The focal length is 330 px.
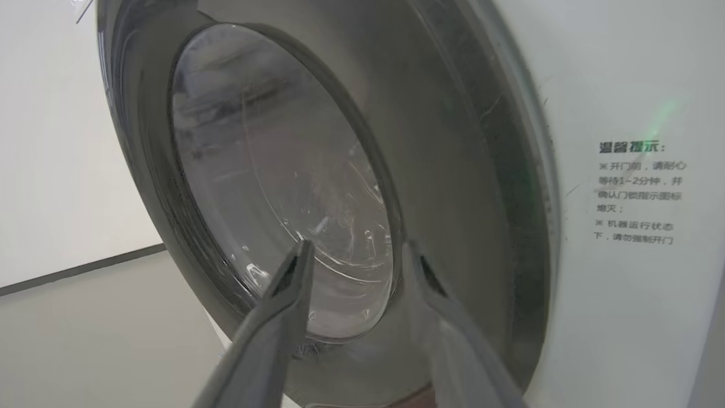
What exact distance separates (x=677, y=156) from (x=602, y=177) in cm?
3.0

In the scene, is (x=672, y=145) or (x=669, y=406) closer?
(x=672, y=145)

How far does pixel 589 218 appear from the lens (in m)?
0.180

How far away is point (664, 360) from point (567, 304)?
0.055 meters

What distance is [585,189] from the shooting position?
0.176m

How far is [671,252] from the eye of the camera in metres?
0.158

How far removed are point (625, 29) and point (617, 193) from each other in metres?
0.073

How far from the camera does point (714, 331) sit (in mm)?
160

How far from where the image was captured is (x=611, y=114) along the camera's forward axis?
15.4 cm

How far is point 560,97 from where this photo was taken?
0.168 metres

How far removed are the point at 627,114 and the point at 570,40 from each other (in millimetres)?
41

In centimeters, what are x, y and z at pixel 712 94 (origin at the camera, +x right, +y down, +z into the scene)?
(13.4, -4.2, 12.9)

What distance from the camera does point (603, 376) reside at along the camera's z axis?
207 millimetres

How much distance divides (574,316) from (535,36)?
162mm

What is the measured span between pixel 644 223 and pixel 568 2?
4.25 inches

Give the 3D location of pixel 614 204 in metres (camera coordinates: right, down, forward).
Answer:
(0.125, 0.000, 0.169)

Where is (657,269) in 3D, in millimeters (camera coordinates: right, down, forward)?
(146, 32, 165)

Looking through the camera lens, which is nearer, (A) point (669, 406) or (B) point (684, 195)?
(B) point (684, 195)

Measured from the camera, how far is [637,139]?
15.1cm

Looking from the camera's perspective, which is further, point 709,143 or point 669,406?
point 669,406

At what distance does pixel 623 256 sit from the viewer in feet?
0.570
